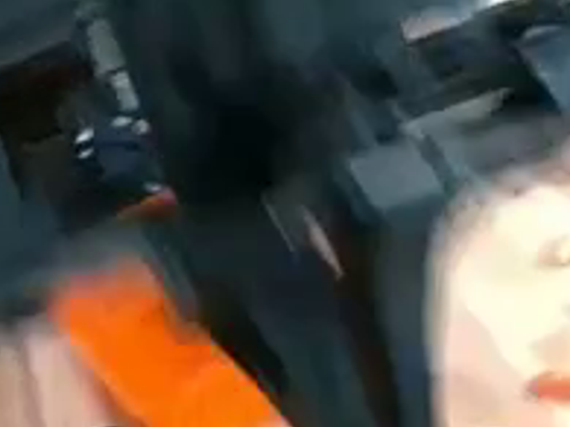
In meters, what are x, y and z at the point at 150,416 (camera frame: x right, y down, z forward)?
(-0.058, 0.087, 0.397)

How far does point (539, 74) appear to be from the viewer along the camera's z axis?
0.237 meters

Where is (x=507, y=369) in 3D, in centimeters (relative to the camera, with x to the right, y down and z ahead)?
(10.3, 7.3, 44.2)

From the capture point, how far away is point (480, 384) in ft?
1.437

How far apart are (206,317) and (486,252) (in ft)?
1.036

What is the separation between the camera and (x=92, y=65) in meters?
0.563

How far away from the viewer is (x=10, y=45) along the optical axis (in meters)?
0.528

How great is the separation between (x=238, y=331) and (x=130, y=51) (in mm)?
69

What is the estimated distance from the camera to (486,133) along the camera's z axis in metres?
0.242

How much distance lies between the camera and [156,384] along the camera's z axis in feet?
1.547

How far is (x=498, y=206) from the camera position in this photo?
0.552 meters

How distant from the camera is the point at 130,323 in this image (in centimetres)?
51.5

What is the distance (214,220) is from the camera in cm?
20.9

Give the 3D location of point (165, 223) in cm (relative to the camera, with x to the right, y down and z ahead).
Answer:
(-2.7, 0.3, 20.9)
